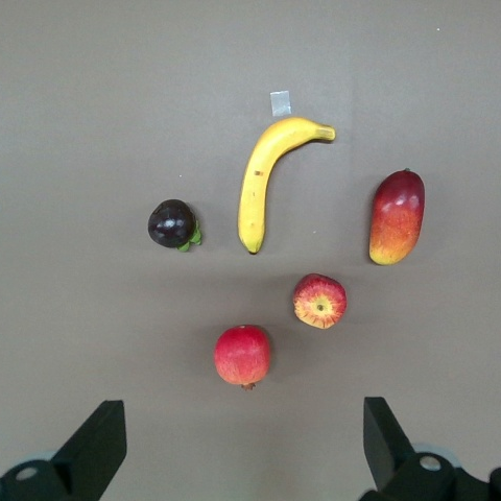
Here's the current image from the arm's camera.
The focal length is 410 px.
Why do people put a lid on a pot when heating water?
A lid traps heat so the water boils sooner.

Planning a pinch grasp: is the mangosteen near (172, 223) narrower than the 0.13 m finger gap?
yes

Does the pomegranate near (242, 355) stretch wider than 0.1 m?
no

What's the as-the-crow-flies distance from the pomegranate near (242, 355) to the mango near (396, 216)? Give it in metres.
0.259 m

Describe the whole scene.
Several pieces of fruit are spread out on a plain grey surface, seen from above. A small piece of silvery tape is stuck to the surface, and two black gripper fingers reach in from the bottom corners.

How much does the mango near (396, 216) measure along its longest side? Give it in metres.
0.117 m

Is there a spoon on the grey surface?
No, there isn't.

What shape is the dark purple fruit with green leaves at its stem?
It is round, like a ball.

